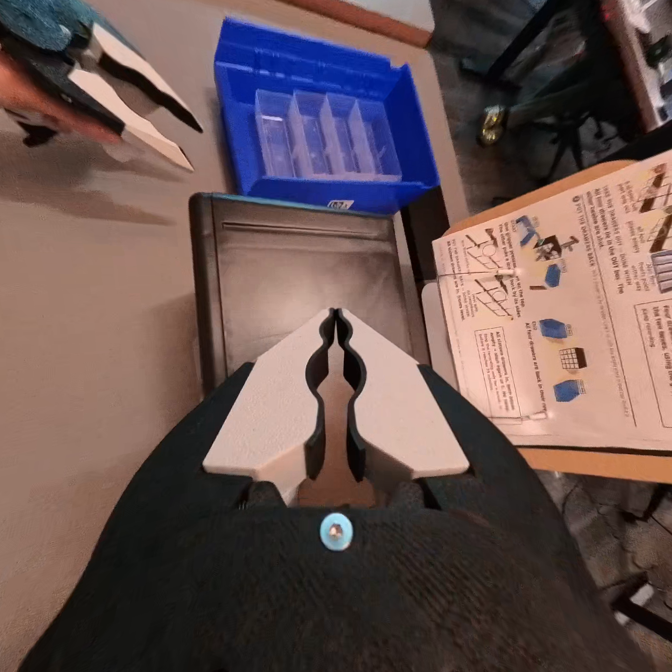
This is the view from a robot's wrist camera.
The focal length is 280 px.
At what distance from the camera does the surface at (670, 368) appear?
[A] 6.4 inches
[B] 19.0 inches
[C] 11.0 inches
[D] 3.7 inches
[C] 11.0 inches
What's the depth of the surface at (88, 314) in this frame?
[A] 19.5 inches
[B] 5.7 inches
[C] 8.6 inches
[D] 13.0 inches
[D] 13.0 inches
So how far away from us is the surface at (219, 86) in this picture?
[A] 15.1 inches
[B] 33.1 inches
[A] 15.1 inches
Estimate the camera's range to the surface at (584, 439).
[A] 12.7 inches
[B] 18.0 inches
[A] 12.7 inches
Distance to the surface at (344, 38) exceeds distance to the surface at (108, 265) by how much?
[A] 4.1 inches
[B] 7.9 inches
[C] 15.2 inches
[D] 29.2 inches
[B] 7.9 inches
Can you measure the surface at (584, 439) to the surface at (639, 457)?
[A] 0.2 inches
[B] 1.7 inches
[C] 0.4 inches
[D] 0.8 inches
[B] 1.7 inches
how far away is the surface at (639, 457) from the camera in this shot
[A] 11.7 inches
[B] 21.8 inches
[A] 11.7 inches
